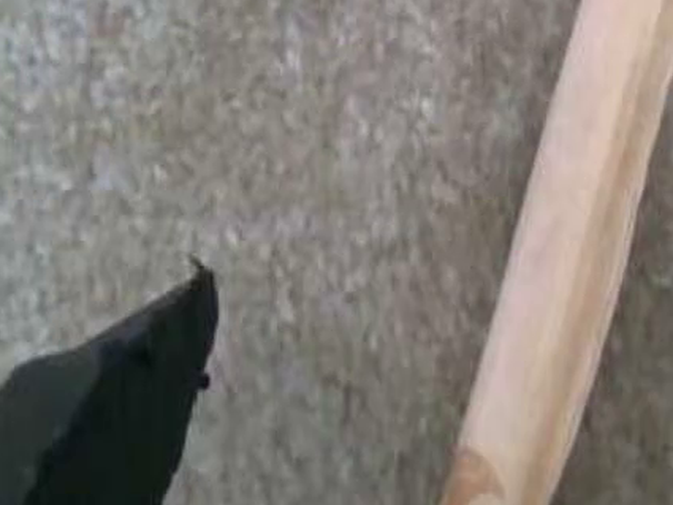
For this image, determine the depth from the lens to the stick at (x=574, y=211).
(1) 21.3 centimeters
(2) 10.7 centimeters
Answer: (2) 10.7 centimeters
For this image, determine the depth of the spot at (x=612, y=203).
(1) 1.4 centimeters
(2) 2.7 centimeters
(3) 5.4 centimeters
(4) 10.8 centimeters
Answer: (4) 10.8 centimeters
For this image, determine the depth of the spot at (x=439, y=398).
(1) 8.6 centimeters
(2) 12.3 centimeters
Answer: (2) 12.3 centimeters
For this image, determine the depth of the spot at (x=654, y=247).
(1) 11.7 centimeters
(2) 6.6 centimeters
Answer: (1) 11.7 centimeters
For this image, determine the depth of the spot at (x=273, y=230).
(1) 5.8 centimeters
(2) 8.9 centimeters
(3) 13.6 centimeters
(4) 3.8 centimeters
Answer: (3) 13.6 centimeters
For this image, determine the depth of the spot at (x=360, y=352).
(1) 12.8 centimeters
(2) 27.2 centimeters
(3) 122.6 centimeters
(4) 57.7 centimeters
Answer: (1) 12.8 centimeters
